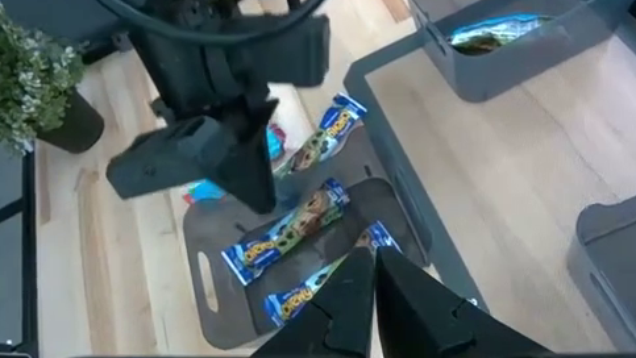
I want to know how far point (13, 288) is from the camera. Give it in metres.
~1.623 metres
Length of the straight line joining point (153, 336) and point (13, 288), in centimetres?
~154.7 centimetres
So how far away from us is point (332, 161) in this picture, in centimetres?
~45.7 centimetres
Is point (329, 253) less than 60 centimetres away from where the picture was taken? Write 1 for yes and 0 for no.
1
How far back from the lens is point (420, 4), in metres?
~0.460 metres
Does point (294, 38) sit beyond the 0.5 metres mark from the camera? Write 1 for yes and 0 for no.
0
